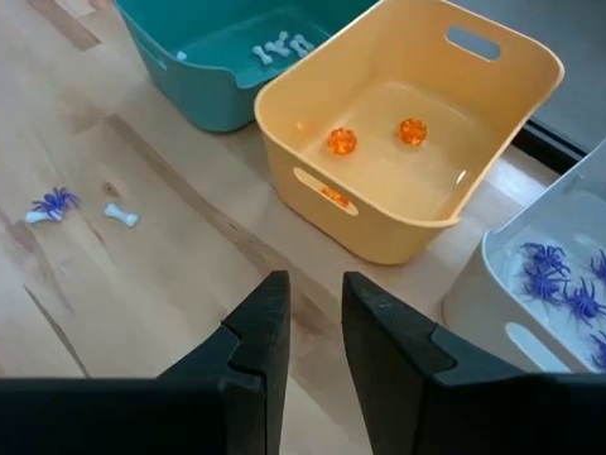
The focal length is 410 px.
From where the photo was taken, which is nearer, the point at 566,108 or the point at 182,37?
the point at 182,37

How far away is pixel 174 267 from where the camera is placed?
27.6 centimetres

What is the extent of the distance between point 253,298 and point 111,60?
1.265 ft

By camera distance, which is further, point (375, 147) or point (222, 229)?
point (375, 147)

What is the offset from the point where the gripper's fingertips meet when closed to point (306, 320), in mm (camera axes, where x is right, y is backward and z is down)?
(-4, -155, 41)

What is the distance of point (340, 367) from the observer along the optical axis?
251mm

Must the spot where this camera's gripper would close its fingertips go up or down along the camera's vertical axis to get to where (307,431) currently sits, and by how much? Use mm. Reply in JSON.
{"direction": "down", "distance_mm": 96}

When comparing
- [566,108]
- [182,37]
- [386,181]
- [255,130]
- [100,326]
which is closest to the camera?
[100,326]

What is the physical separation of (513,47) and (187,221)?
275 mm

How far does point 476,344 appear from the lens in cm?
24.3

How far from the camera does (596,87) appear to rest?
1751 mm

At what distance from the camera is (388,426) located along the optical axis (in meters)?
0.08

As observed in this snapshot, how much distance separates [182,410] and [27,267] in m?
0.29

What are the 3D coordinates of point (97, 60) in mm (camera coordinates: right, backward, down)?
(-197, -382, -160)

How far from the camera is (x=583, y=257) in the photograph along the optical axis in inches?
11.79

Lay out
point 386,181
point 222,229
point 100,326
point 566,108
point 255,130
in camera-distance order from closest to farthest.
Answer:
1. point 100,326
2. point 222,229
3. point 386,181
4. point 255,130
5. point 566,108

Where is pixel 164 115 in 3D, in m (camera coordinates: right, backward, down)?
(-0.120, -0.350, -0.097)

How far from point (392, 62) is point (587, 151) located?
0.17 metres

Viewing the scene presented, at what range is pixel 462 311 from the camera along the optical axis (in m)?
0.24

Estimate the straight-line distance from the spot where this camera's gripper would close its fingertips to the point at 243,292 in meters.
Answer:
0.17

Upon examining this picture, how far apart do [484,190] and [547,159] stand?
65 mm

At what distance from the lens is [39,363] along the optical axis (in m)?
0.24

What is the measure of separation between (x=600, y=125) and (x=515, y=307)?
71.87 inches

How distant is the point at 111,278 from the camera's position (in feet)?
0.88

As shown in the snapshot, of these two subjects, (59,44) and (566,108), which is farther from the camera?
(566,108)

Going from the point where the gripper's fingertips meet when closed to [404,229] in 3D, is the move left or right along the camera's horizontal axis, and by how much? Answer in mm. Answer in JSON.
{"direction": "right", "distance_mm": 48}

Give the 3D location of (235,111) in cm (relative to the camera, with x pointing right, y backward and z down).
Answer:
(-5.3, -31.6, -9.0)
